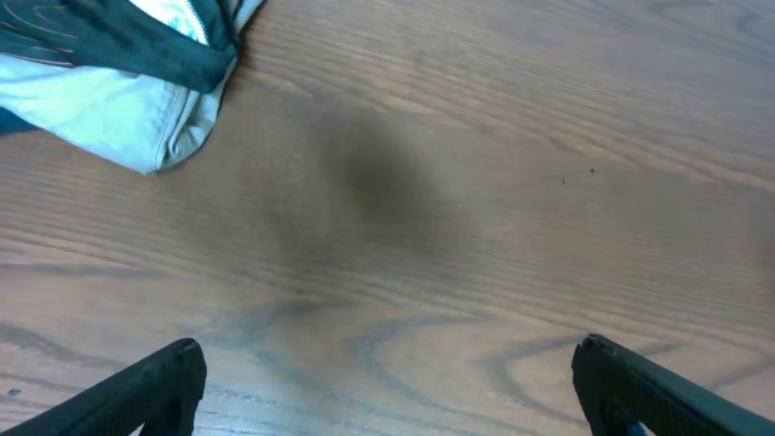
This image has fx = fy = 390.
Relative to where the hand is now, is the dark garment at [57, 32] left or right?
left
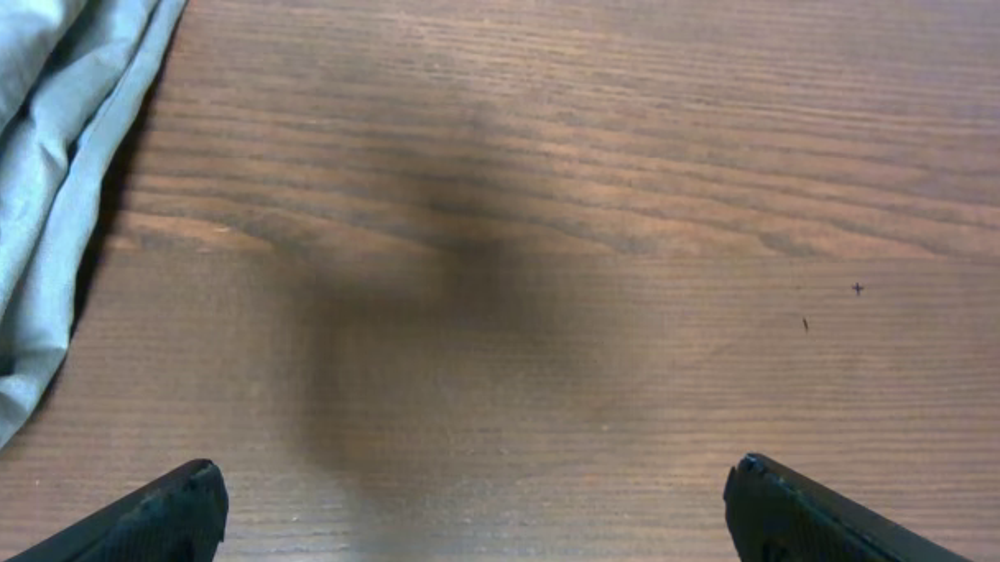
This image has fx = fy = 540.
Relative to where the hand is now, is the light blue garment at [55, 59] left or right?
left
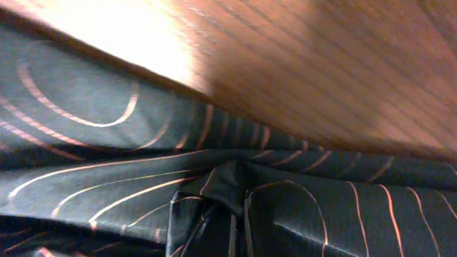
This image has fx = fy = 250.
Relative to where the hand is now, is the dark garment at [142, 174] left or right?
left
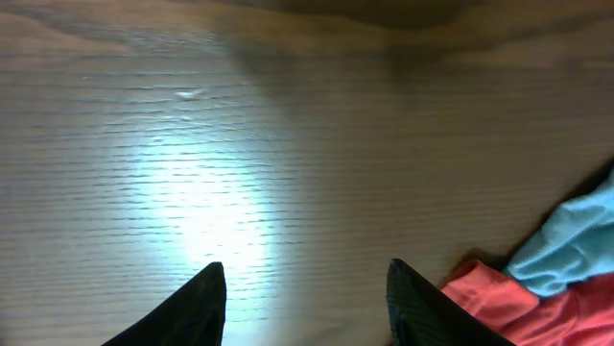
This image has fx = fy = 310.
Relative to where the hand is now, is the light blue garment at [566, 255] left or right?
right
